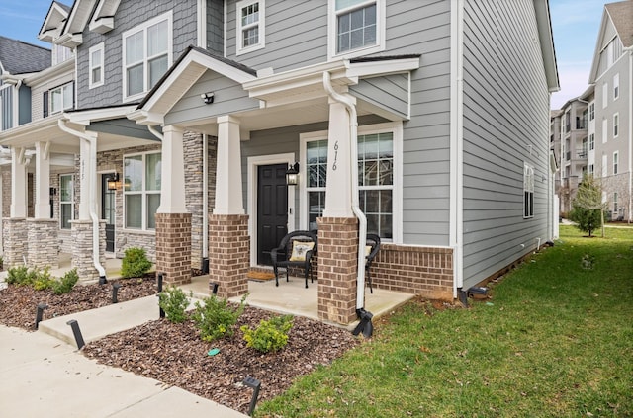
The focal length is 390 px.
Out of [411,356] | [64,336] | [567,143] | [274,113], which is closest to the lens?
[411,356]

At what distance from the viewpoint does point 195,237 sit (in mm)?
8008

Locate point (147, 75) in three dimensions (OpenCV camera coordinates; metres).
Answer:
(-3.86, -3.05, 8.83)

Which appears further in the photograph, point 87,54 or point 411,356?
point 87,54

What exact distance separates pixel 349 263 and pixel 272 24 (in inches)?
209

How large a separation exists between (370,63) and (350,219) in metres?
1.85

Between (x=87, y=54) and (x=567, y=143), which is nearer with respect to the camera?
(x=87, y=54)

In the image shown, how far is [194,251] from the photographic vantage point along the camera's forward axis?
802cm

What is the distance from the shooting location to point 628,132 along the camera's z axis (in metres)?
21.4

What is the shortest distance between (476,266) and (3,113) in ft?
55.1

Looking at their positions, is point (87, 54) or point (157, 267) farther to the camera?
point (87, 54)

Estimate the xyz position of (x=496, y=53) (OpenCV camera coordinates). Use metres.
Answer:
(3.44, -2.98, 7.40)

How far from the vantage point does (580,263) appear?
905 centimetres

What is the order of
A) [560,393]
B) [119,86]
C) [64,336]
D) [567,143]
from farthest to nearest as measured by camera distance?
1. [567,143]
2. [119,86]
3. [64,336]
4. [560,393]

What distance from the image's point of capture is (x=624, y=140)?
22.0m

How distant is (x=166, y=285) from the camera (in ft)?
20.8

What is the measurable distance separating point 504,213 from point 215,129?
610 cm

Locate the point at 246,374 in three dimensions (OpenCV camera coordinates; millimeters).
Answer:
(-600, 1421, 3322)

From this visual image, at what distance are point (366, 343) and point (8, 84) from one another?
16.2m

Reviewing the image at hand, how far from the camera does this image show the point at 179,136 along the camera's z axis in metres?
6.39

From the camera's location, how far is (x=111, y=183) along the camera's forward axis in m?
9.63

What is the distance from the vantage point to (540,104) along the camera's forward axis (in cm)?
1238

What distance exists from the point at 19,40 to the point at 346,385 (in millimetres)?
19177
